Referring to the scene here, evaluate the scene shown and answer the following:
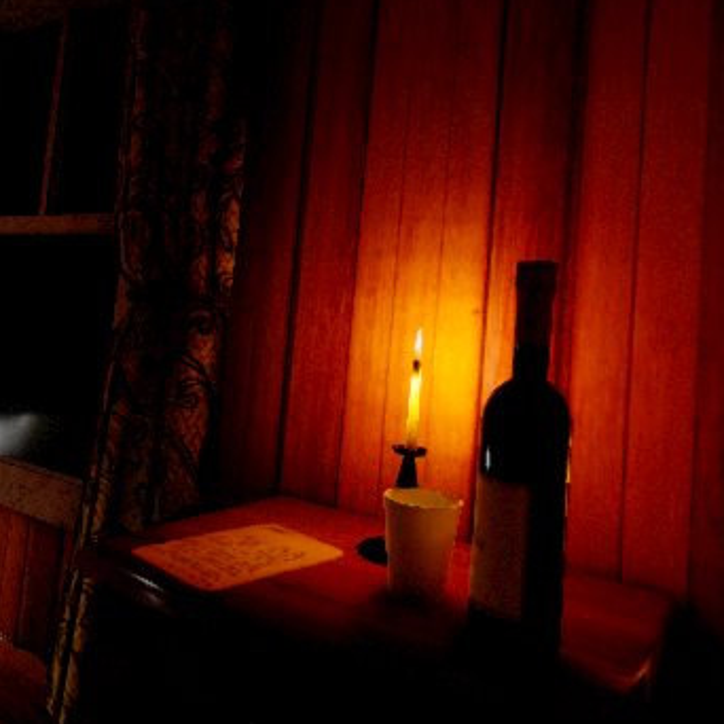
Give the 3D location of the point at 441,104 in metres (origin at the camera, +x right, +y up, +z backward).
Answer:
(0.16, 0.53, -1.35)

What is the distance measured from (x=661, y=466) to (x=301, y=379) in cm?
73

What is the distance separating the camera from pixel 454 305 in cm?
134

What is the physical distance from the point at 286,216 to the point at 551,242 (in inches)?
24.3

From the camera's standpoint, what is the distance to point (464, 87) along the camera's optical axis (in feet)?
4.34

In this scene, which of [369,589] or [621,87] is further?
[621,87]

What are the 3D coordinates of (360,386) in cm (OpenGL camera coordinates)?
(-1, -4, -144)

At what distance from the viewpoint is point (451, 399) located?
134 cm

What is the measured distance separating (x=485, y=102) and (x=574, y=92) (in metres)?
0.17

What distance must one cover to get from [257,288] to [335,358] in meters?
0.28

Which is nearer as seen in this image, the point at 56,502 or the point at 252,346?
the point at 252,346

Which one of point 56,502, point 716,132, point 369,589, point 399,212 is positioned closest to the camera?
point 369,589

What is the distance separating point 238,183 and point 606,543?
1.00 meters

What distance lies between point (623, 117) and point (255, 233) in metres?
0.84

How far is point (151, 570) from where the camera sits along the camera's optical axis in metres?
1.01

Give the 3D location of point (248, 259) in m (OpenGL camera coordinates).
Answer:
(-0.28, 0.25, -1.60)

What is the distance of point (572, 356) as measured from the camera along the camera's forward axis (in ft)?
4.01

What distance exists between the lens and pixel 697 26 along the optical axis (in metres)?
1.11

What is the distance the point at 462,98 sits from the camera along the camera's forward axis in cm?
132

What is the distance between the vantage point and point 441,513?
3.18 feet

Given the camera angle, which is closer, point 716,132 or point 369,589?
point 369,589

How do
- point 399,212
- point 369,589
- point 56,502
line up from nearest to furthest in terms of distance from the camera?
1. point 369,589
2. point 399,212
3. point 56,502

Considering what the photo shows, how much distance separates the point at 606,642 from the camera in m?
0.93
